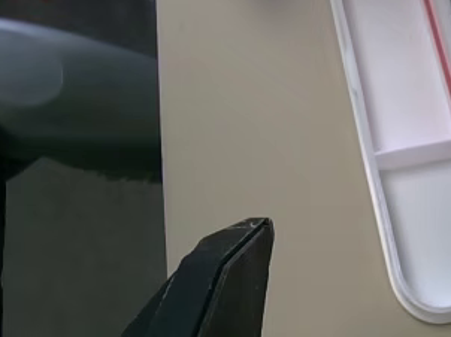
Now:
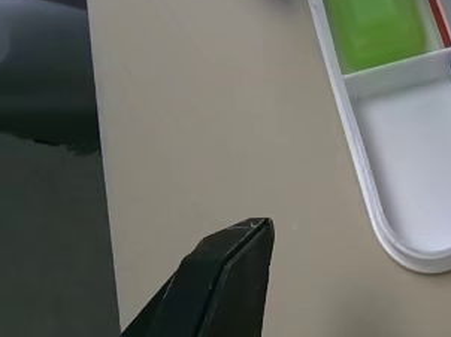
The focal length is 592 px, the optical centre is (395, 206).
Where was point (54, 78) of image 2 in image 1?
[98, 112]
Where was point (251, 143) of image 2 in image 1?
[292, 202]
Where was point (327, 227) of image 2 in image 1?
[352, 279]
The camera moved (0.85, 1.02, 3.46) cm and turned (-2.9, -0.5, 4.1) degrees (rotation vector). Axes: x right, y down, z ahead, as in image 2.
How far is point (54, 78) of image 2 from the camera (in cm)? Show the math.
In image 1: (98, 112)
Lens distortion: small
Corrected for the turn = (98, 112) rotated by (2.9, 0.5, -4.1) degrees = (95, 103)
Parallax in x = 95 − 54 = 41 px
Pixels from centre = 95 − 395 = -300 px
Depth = (focal length × move right − pixels from centre × move ahead) ÷ parallax = (592 × 0.85 − (-300) × 3.46) ÷ 41 = (503.2 − (-1038)) ÷ 41 = 1541.2 ÷ 41 = 37.6 cm
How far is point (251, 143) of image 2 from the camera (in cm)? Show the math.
In image 1: (292, 202)
Lens distortion: small
Corrected for the turn = (292, 202) rotated by (2.9, 0.5, -4.1) degrees = (296, 179)
Parallax in x = 296 − 251 = 45 px
Pixels from centre = 296 − 395 = -99 px
Depth = (focal length × move right − pixels from centre × move ahead) ÷ parallax = (592 × 0.85 − (-99) × 3.46) ÷ 45 = (503.2 − (-342.54)) ÷ 45 = 845.74 ÷ 45 = 18.8 cm
